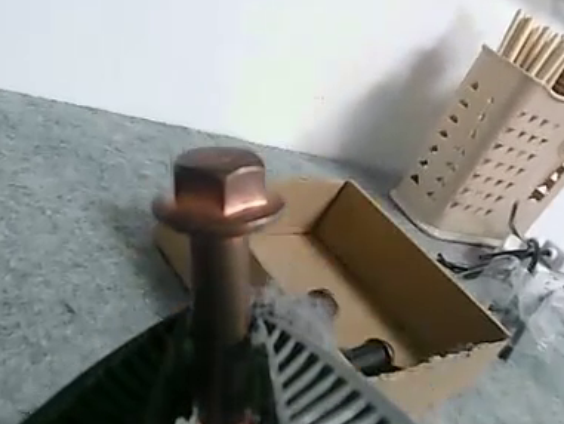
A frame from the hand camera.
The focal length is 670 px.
1. Compare the bolt at 218,315 with the box at 441,366: which one is closer to the camera?
The bolt.
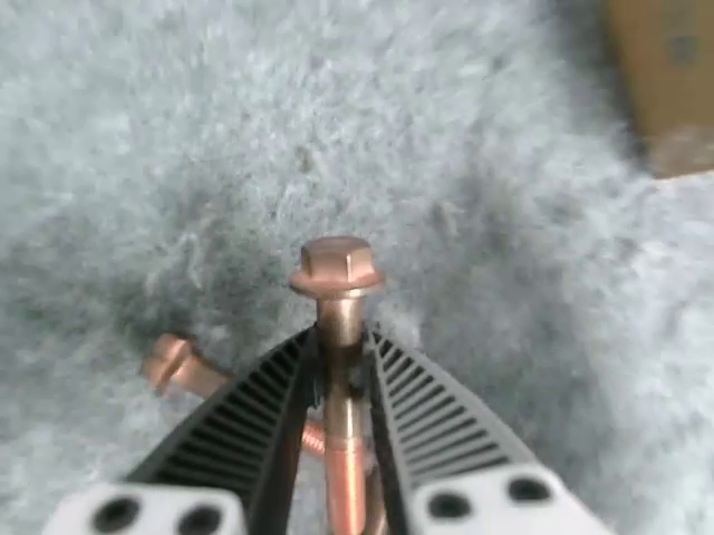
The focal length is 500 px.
2. Compare the copper bolt at 337,273 with the spot at 436,245: which one is closer to the camera?
The copper bolt at 337,273.
